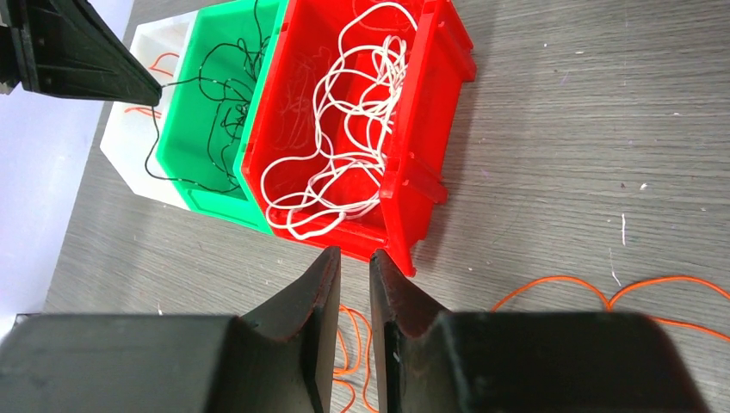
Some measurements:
Question: Which horizontal direction in the frame leads the red bin at (391, 228) to the green plastic bin at (191, 161)?
A) left
B) right
Answer: A

Question: Seen from the camera, does the green plastic bin at (191, 161) appear closer or farther than the red bin at (391, 228)?
A) farther
B) closer
Answer: A

Question: Within the camera frame, is the red bin at (391, 228) situated up or down from the green plastic bin at (191, 161)?
A) up
B) down
Answer: B

